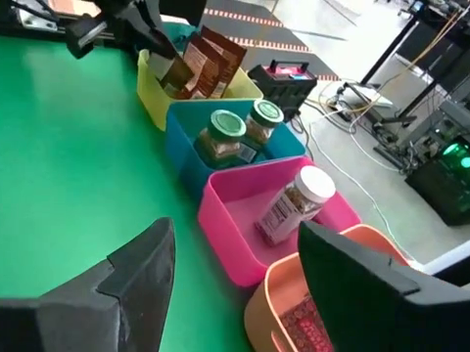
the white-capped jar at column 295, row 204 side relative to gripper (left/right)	Right
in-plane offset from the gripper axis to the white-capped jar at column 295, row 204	3.3 inches right and 4.0 inches down
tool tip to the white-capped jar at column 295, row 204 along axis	9.4 inches
